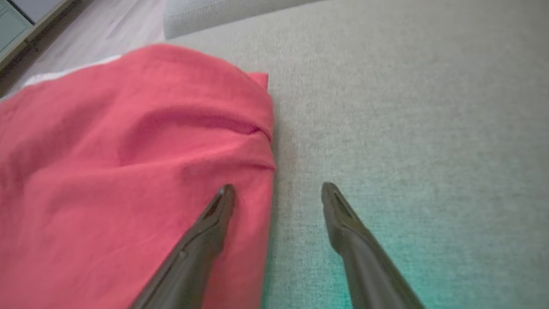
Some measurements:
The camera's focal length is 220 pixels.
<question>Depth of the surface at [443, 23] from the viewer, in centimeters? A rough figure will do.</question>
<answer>Measured from the camera, the surface at [443, 23] is 18 centimeters away.</answer>
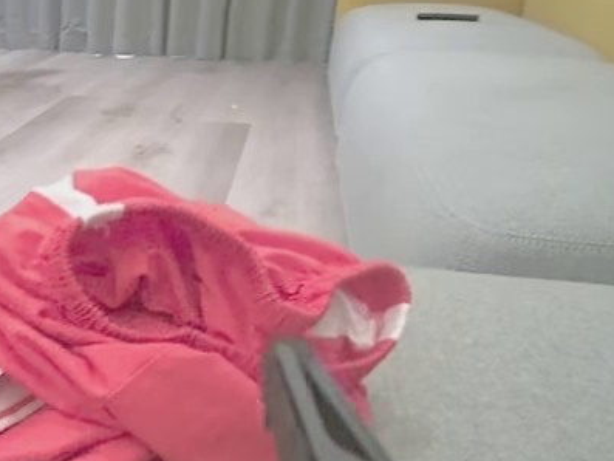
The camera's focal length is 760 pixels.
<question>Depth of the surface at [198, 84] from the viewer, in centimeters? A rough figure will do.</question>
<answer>Measured from the camera, the surface at [198, 84] is 324 centimeters away.</answer>
